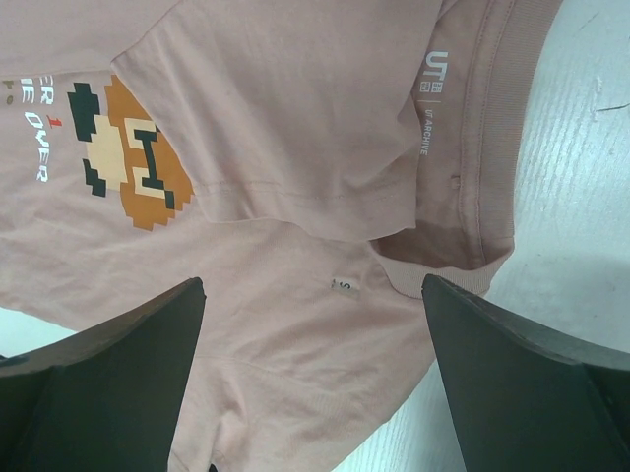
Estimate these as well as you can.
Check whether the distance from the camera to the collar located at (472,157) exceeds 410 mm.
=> no
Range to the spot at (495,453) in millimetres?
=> about 93 mm
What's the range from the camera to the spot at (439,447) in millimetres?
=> about 288 mm
